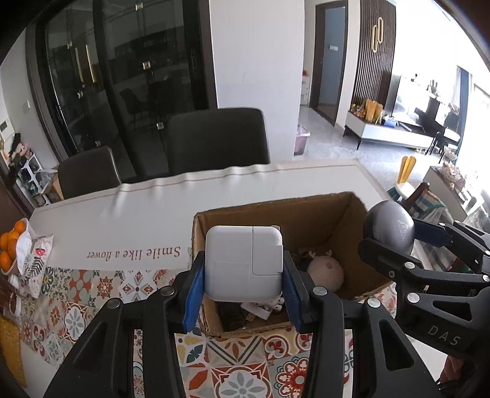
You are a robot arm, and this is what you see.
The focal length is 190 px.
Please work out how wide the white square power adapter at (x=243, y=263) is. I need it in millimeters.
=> The white square power adapter at (x=243, y=263): about 42 millimeters.
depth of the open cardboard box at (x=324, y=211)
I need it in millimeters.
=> The open cardboard box at (x=324, y=211) sits about 266 millimeters away.
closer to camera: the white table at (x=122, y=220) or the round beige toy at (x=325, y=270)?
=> The round beige toy.
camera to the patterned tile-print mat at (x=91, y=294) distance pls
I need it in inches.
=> Around 11.2 inches.
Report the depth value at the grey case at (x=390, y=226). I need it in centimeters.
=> Maybe 10.3 centimeters.
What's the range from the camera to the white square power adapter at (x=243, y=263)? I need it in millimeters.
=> 97 millimeters.
